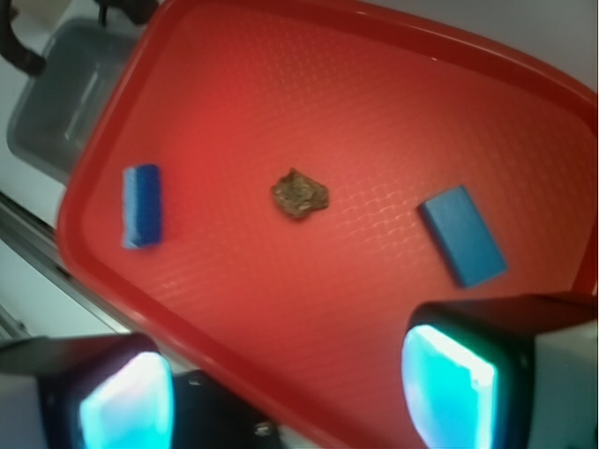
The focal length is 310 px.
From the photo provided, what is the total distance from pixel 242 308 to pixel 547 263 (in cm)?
22.5

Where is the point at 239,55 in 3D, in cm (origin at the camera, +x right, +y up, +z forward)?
(-4.2, 16.0, 27.9)

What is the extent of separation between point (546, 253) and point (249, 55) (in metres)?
0.29

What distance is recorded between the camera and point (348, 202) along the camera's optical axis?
242 millimetres

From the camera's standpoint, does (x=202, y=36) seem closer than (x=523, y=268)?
No

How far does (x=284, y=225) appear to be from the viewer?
250mm

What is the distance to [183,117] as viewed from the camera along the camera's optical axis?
28.0 cm

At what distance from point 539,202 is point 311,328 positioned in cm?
19.0

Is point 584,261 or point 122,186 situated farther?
point 122,186

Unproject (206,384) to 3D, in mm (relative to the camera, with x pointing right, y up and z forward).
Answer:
(-59, -117, 228)

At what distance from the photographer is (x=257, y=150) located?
26.3 cm

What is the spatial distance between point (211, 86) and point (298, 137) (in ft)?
0.32

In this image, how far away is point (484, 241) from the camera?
198 millimetres

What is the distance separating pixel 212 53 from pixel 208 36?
2.0cm

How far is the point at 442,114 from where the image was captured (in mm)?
230

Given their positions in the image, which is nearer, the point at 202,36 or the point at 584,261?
the point at 584,261

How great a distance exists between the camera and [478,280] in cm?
19.6

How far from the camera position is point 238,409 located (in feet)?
0.72

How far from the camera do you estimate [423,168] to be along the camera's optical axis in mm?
228

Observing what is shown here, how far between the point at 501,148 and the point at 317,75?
0.16 m

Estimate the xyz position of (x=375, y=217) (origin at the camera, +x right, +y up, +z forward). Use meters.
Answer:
(0.070, 0.009, 0.236)
